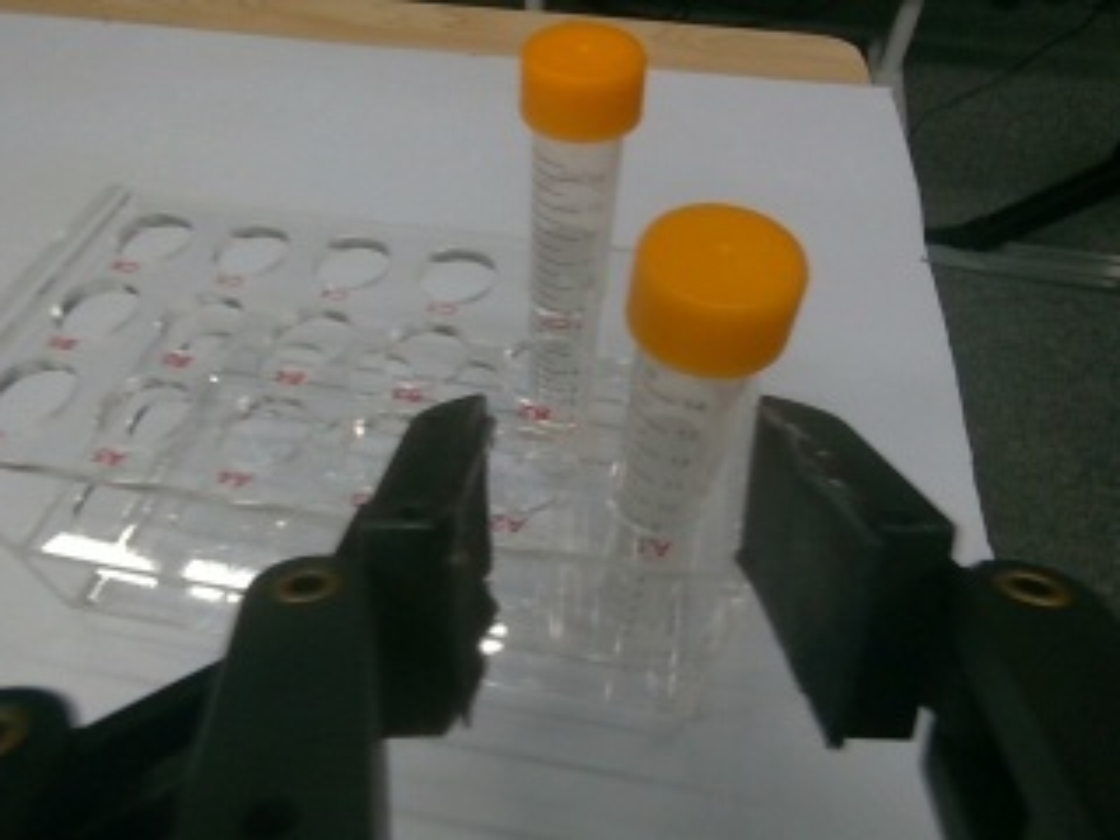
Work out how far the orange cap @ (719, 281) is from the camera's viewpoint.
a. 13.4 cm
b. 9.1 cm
b.
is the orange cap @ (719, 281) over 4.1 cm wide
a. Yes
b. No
b.
